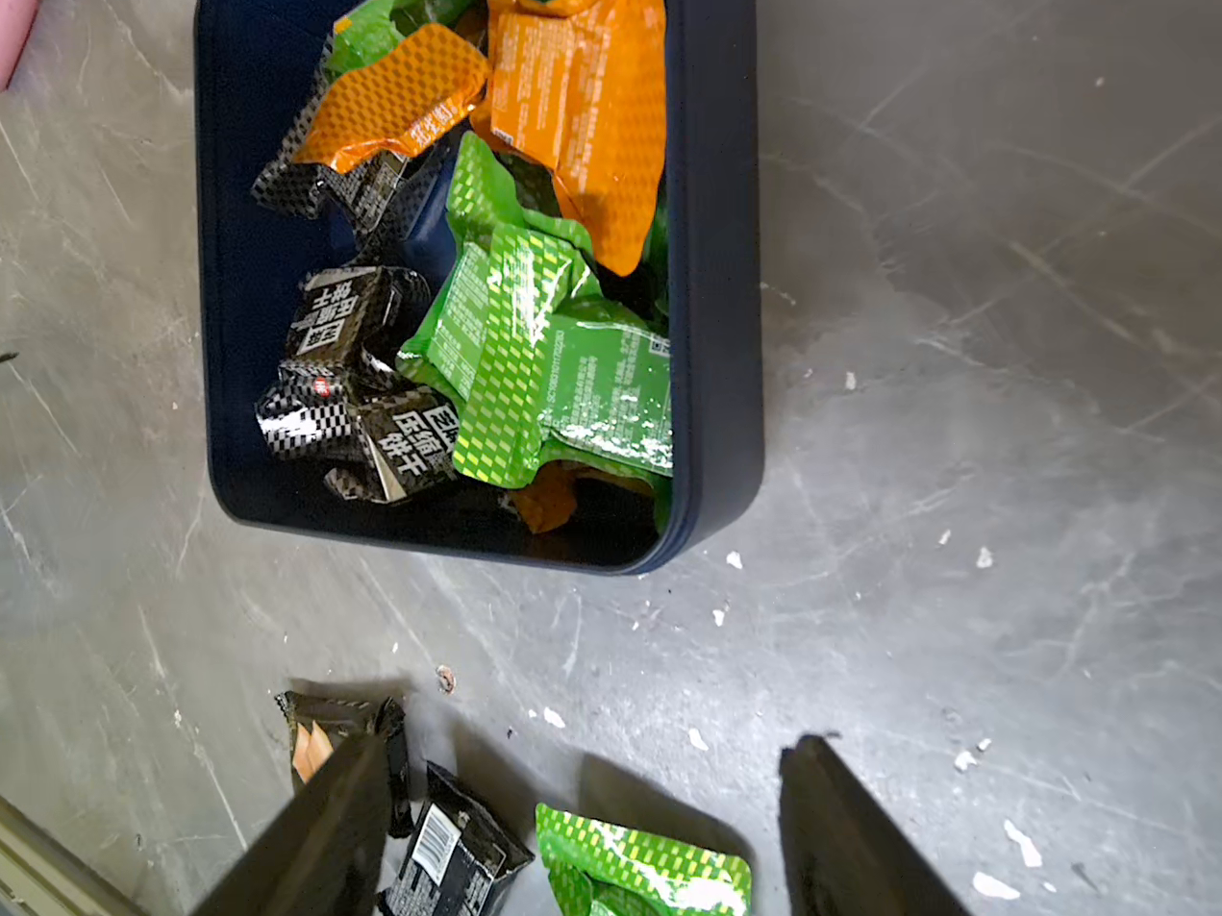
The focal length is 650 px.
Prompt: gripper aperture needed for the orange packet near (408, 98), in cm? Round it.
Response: 3 centimetres

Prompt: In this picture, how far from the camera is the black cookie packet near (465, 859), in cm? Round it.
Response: 23 centimetres

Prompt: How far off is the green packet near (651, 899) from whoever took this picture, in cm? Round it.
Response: 20 centimetres

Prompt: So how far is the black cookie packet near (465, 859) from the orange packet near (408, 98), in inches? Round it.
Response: 10 inches

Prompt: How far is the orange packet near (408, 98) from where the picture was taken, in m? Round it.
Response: 0.20 metres

